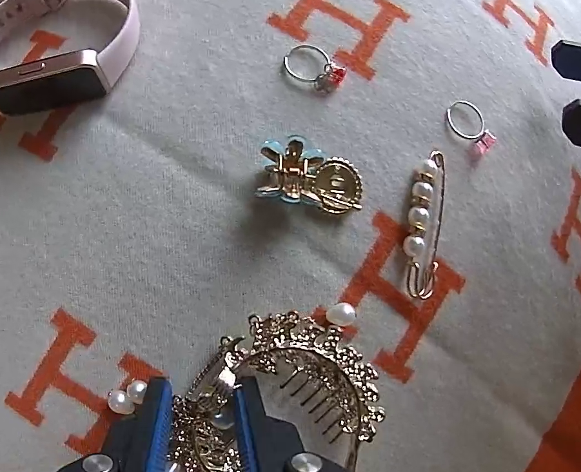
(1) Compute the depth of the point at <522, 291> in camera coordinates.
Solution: Looking through the camera, the point at <522, 291> is about 148mm away.
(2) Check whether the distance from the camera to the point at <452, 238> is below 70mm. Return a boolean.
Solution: False
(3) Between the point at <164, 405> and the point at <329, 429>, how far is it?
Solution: The segment joining the point at <329, 429> and the point at <164, 405> has a length of 62mm.
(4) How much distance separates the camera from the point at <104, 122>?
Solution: The camera is separated from the point at <104, 122> by 122mm.
